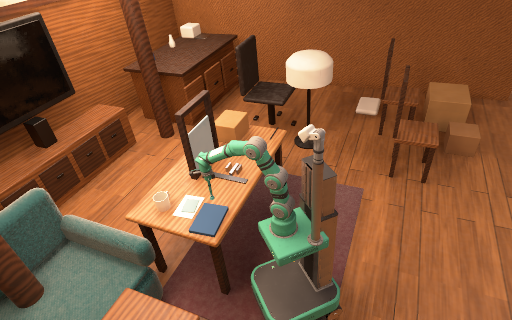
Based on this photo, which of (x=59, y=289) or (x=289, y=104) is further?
(x=289, y=104)

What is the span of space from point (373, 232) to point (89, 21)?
14.211 feet

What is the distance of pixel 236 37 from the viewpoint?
5448mm

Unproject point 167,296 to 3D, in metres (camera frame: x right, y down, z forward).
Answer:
(-0.708, 1.092, 2.629)

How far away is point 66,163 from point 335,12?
162.08 inches

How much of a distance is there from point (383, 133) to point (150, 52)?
307.9 cm

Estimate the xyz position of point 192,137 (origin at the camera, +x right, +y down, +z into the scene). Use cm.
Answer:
(-48.8, -17.3, 252.7)

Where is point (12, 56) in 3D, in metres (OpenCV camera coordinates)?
(-2.390, -1.016, 3.225)

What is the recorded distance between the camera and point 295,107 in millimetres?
5006

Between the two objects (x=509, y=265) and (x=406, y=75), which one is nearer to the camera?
(x=509, y=265)

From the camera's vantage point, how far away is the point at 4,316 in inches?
85.37

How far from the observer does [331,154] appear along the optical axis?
3982mm

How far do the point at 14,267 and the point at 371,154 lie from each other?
138.29 inches

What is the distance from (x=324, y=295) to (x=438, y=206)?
5.452 ft

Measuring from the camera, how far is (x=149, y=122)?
5.012m

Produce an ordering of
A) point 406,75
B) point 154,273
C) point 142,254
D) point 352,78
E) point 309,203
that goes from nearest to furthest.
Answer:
point 309,203 → point 142,254 → point 154,273 → point 406,75 → point 352,78

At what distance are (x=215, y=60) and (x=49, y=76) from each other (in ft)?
7.470

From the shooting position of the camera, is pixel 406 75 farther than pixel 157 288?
Yes

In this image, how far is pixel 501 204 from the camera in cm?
312.8

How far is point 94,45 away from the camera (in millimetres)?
4480

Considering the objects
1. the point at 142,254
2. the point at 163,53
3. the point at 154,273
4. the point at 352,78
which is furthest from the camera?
the point at 352,78

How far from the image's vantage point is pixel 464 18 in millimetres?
4276

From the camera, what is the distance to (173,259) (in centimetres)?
293.6
